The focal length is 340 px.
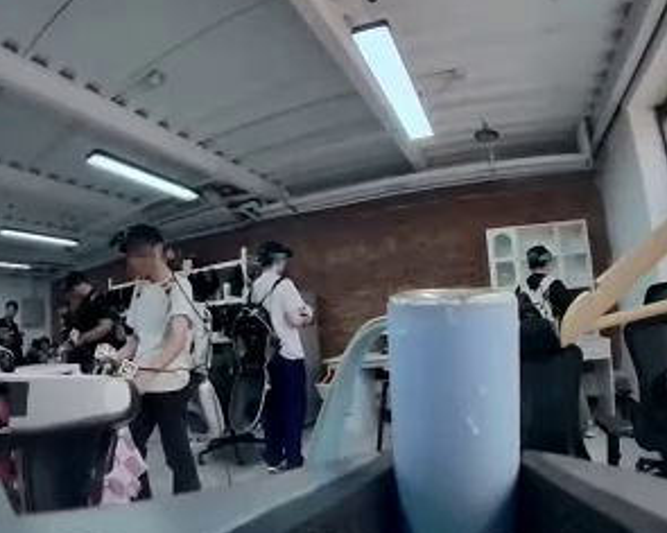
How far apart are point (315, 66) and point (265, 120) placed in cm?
87.9

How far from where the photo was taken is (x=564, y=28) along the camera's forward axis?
1658mm

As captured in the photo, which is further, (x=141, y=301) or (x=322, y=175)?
(x=322, y=175)

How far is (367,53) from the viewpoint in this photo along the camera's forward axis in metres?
1.781

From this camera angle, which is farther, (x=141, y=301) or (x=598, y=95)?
(x=598, y=95)

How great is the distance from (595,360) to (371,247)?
2.745m

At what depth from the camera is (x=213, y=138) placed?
3.469 m

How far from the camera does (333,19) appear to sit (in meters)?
1.823

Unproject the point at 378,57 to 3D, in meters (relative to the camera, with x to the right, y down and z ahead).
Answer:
(0.190, -1.189, 1.805)

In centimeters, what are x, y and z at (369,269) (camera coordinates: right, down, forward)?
(41.8, 4.0, 407.1)

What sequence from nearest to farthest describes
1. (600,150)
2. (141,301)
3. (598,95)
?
(141,301), (598,95), (600,150)

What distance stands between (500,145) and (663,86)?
186.6cm

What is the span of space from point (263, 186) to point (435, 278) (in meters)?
2.426

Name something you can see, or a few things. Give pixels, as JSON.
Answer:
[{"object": "handle", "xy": [455, 421]}]

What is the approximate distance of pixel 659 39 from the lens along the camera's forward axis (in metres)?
1.223

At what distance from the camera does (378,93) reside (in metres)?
2.417

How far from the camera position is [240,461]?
9.048 ft

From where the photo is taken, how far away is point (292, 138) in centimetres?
350.9
